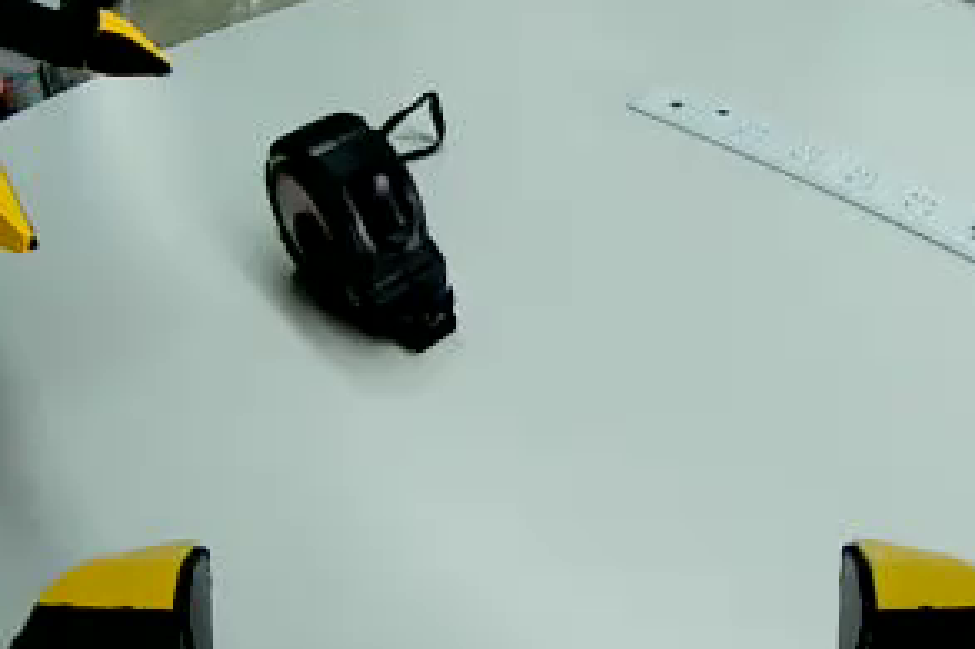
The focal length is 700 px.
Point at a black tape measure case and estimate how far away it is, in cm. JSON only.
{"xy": [344, 201], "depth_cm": 28.2}
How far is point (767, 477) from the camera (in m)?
0.245
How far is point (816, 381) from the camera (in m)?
0.284
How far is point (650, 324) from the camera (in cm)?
31.7
